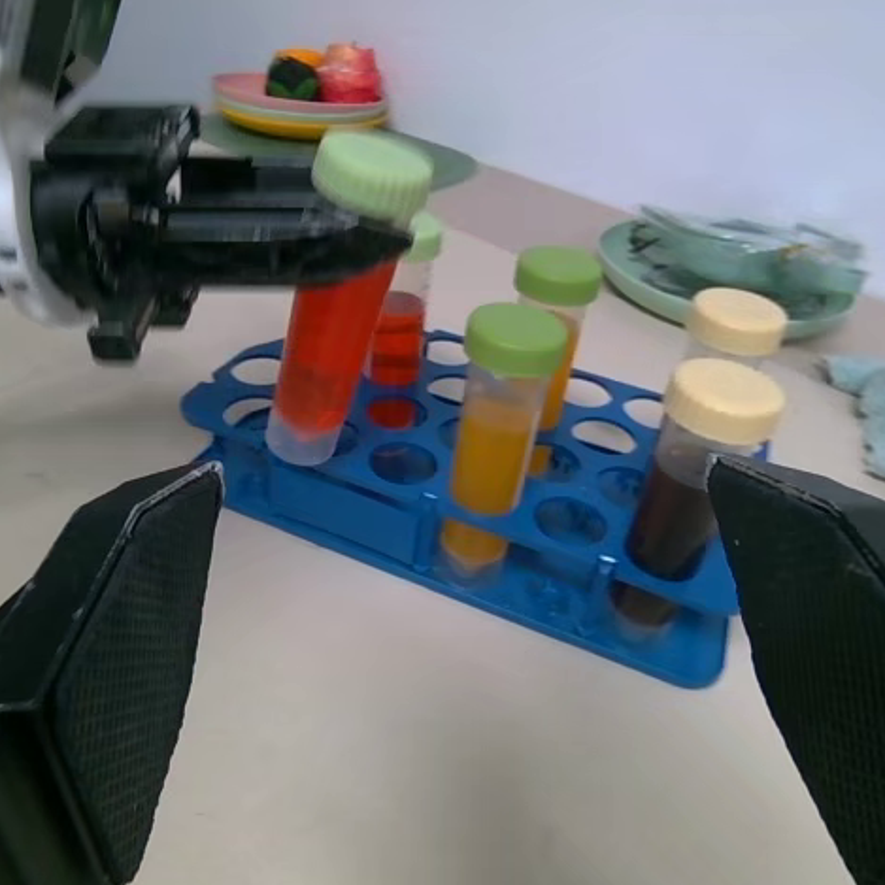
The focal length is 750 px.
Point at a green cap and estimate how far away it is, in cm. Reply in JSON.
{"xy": [519, 342], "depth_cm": 23.5}
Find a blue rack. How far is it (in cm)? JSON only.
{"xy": [372, 506], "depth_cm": 29.1}
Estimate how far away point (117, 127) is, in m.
0.222
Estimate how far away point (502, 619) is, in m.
0.296
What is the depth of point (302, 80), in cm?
79.5
